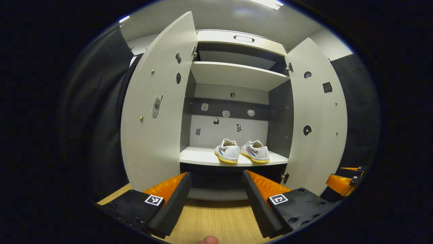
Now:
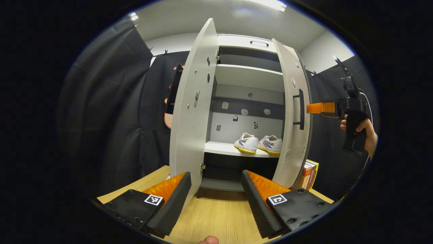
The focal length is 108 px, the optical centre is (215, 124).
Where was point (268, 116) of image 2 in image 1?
[252, 118]
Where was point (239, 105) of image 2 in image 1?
[220, 107]
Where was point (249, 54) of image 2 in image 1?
[232, 49]
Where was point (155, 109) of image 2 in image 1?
hidden
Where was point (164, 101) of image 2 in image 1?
hidden
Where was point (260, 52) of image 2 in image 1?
[245, 47]
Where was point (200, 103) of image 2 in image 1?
[165, 111]
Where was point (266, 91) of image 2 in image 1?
[250, 90]
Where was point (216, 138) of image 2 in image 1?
[196, 143]
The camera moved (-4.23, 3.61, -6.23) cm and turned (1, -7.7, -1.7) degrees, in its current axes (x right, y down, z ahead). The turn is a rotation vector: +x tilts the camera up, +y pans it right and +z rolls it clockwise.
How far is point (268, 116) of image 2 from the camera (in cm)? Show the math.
Same point in image 1: (252, 118)
Lens distortion: small
Without the rotation = (252, 118) rotated by (-1, 7.7, 1.7) degrees = (269, 121)
Shift in y = 121 − 116 = 5 px, too small to triangulate
Depth by eye ≈ 70.2 cm
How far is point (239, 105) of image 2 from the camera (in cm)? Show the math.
Same point in image 1: (220, 107)
Lens distortion: small
Without the rotation = (220, 107) rotated by (-1, 7.7, 1.7) degrees = (235, 109)
Shift in x = 235 − 239 = -4 px, too small to triangulate
Depth by eye ≈ 72.1 cm
